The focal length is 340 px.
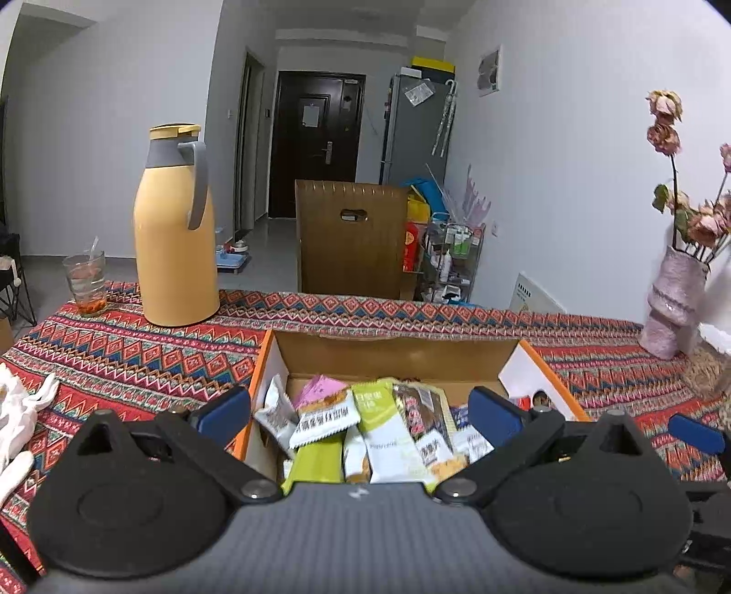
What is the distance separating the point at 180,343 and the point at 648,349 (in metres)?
0.916

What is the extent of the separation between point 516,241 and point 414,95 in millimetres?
1805

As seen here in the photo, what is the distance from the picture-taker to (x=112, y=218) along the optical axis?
2.365 m

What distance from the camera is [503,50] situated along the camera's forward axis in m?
1.543

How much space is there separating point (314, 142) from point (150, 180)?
439.1 centimetres

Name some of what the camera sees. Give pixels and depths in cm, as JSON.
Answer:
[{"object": "snack packets", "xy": [366, 430], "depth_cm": 28.8}, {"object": "yellow thermos", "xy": [176, 229], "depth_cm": 42.9}, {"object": "patterned tablecloth", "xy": [137, 352], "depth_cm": 41.0}, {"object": "open cardboard box", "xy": [393, 354], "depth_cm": 41.3}]

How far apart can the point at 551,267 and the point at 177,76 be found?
111.49 inches

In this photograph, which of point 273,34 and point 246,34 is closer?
point 246,34

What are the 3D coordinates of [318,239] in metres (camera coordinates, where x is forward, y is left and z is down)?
(1.096, 0.137, -0.214)

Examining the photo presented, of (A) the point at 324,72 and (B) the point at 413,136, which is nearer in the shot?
(B) the point at 413,136

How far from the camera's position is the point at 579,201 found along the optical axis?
1.069 m

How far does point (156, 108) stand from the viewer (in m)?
2.024

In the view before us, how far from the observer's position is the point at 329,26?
3255mm

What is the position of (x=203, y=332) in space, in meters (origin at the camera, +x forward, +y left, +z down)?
(0.483, 0.240, 0.042)

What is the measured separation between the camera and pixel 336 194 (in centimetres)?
109.5

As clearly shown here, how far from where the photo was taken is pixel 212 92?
211.4 cm

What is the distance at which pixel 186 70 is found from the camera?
1.922 m

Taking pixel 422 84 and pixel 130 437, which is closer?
pixel 130 437
